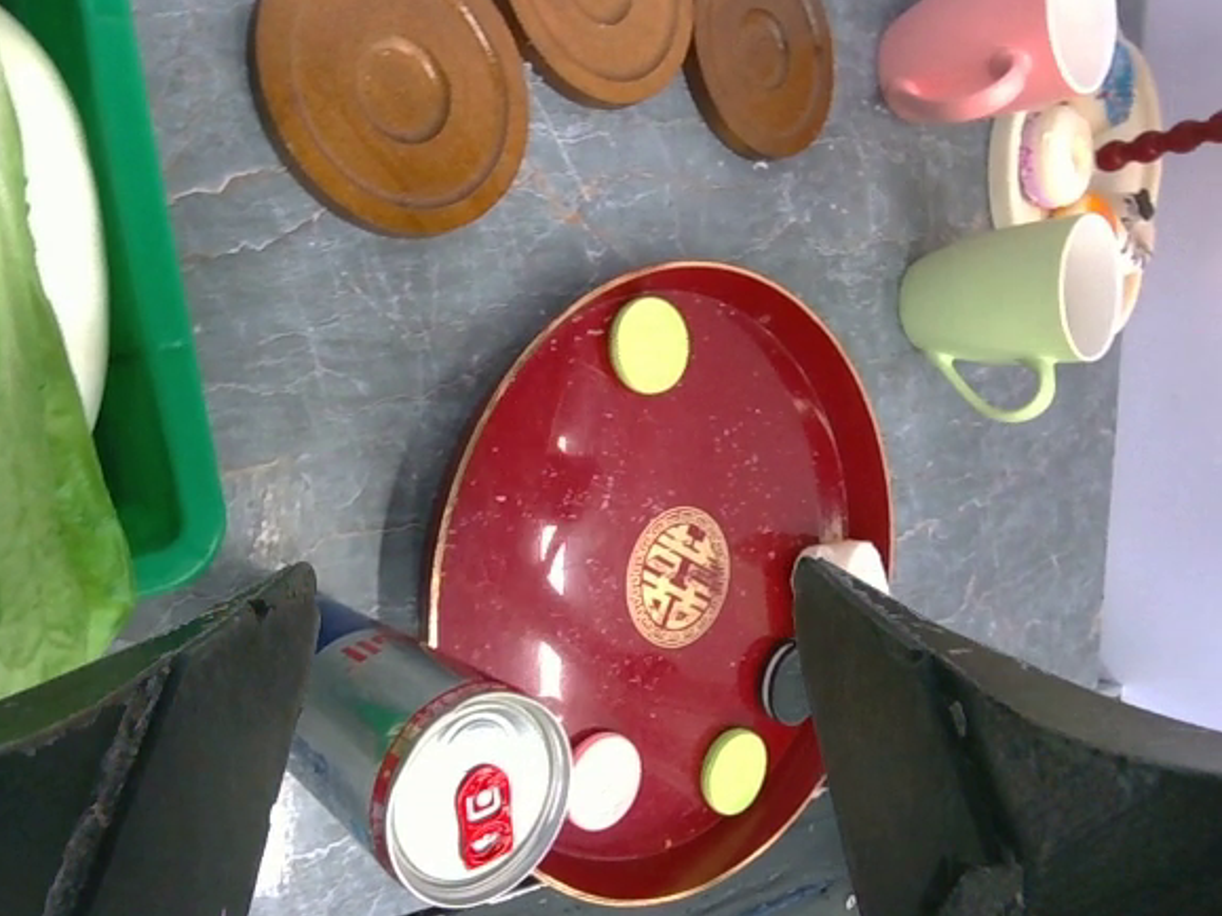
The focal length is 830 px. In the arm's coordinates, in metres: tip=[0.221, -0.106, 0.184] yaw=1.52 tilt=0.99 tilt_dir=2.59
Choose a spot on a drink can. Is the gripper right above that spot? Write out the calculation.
Drink can: at (435, 762)
Spot straight below the gripper: (260, 510)
Offset right in the picture ≈ 0.000 m
Offset up in the picture ≈ -0.049 m
Picture right, in the arm's axes = (cos(yaw), sin(yaw)) = (cos(1.52), sin(1.52)) = (0.051, 0.999)
Picture up, in the arm's axes = (-sin(yaw), cos(yaw)) = (-0.999, 0.051)
Move = offset right · picture right + offset up · picture up = 0.000 · (0.051, 0.999) + (-0.049) · (-0.999, 0.051) = (0.049, -0.002) m
Goal = tip + move = (0.221, -0.106) + (0.049, -0.002) = (0.270, -0.108) m
Length of the move = √(0.049² + (-0.002)²) = 0.049 m
Lined up (within 0.02 m)? 0.049 ≥ 0.02, so no
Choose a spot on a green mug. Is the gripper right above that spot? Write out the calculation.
Green mug: at (1022, 294)
Spot straight below the gripper: (260, 510)
Offset right in the picture ≈ 0.386 m
Offset up in the picture ≈ 0.104 m
Picture right, in the arm's axes = (cos(yaw), sin(yaw)) = (cos(1.52), sin(1.52)) = (0.051, 0.999)
Picture up, in the arm's axes = (-sin(yaw), cos(yaw)) = (-0.999, 0.051)
Move = offset right · picture right + offset up · picture up = 0.386 · (0.051, 0.999) + 0.104 · (-0.999, 0.051) = (-0.084, 0.391) m
Goal = tip + move = (0.221, -0.106) + (-0.084, 0.391) = (0.137, 0.285) m
Length of the move = √((-0.084)² + 0.391²) = 0.400 m
Lined up (within 0.02 m)? 0.400 ≥ 0.02, so no
